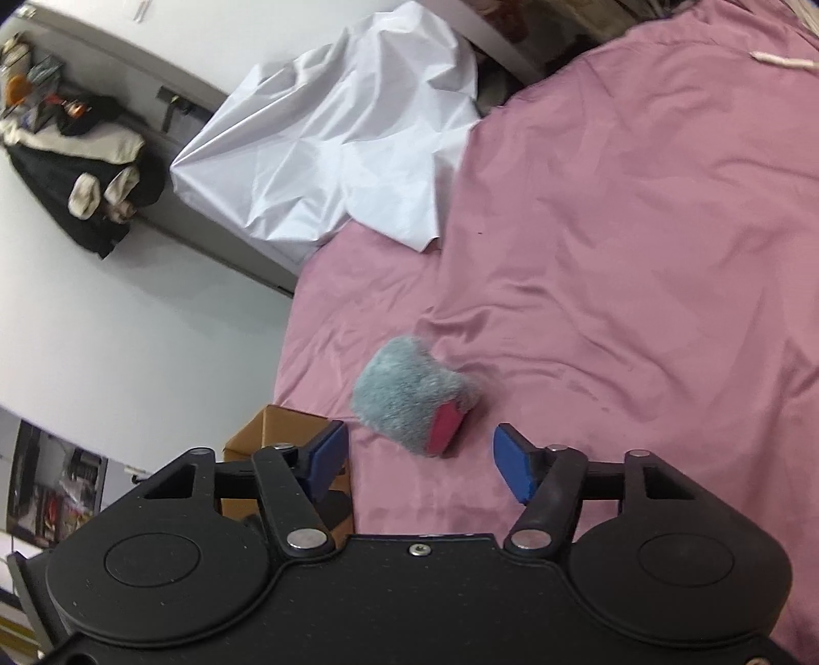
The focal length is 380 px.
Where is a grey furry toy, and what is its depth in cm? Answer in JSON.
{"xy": [408, 398], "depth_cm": 22.8}
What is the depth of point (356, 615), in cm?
4.1
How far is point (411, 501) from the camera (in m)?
0.288
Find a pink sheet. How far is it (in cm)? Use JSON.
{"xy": [624, 278], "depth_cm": 21.4}
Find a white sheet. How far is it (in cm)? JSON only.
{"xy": [359, 130], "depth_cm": 55.4}
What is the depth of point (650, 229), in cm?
21.0
